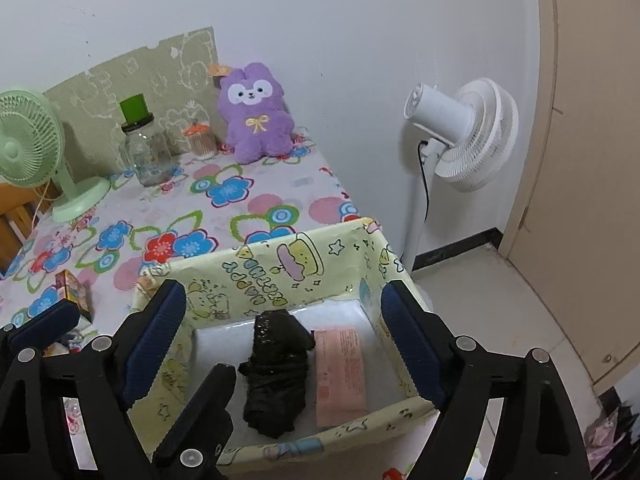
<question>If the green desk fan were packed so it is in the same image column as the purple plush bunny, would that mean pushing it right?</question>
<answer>Yes</answer>
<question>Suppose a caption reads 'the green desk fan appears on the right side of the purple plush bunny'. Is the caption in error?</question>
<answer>Yes</answer>
